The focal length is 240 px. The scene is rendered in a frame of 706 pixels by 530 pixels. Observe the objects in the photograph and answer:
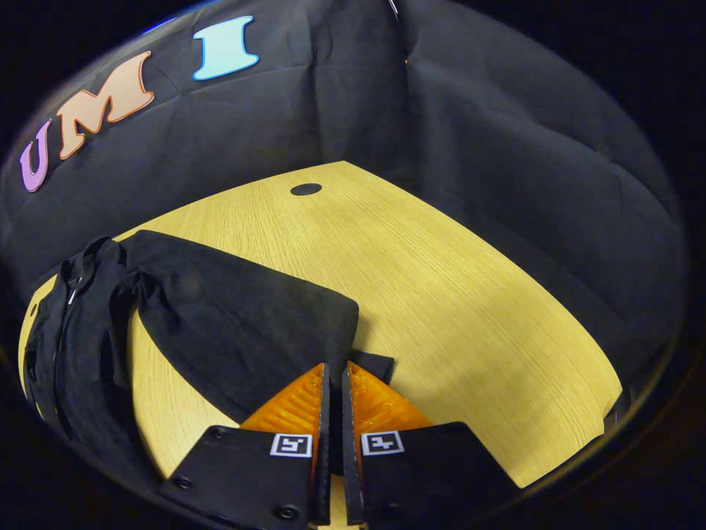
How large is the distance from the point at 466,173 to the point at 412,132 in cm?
19.3

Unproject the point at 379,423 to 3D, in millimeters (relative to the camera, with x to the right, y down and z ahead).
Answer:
(12, 71, 77)

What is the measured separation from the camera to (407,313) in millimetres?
180

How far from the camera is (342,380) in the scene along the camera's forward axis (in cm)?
11.7

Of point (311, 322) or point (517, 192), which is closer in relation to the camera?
point (311, 322)

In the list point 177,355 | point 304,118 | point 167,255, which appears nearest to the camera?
point 177,355

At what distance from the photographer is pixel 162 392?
0.12m

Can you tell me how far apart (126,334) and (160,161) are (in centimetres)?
50.5

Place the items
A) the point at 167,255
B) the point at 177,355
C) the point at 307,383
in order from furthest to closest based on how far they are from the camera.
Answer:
1. the point at 167,255
2. the point at 177,355
3. the point at 307,383

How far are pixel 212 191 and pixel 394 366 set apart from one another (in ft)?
1.94

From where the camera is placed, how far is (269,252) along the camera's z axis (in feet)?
0.83

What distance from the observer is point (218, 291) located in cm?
19.6

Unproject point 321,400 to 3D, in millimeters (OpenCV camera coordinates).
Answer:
(-13, 70, 94)

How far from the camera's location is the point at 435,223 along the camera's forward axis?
0.27 m

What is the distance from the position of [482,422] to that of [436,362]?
6.1cm

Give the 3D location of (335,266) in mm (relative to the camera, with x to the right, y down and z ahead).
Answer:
(-16, 1, 227)

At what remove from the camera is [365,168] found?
596 mm

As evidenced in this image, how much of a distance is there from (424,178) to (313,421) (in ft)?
2.43

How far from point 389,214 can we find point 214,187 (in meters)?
0.46

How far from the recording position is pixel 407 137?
1.900ft

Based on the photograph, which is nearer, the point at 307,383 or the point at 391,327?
the point at 307,383

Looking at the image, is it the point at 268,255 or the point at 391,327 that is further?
the point at 268,255

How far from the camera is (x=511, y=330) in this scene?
16.0cm
